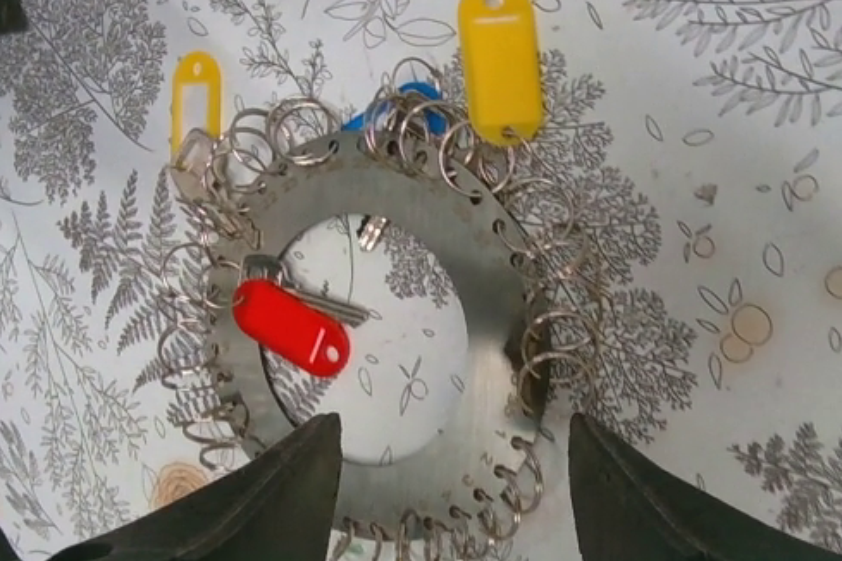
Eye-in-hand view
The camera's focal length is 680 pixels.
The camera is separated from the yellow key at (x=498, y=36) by nineteen centimetres.
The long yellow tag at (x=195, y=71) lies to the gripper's left.
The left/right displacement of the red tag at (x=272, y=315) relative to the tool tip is seven centimetres to the left.
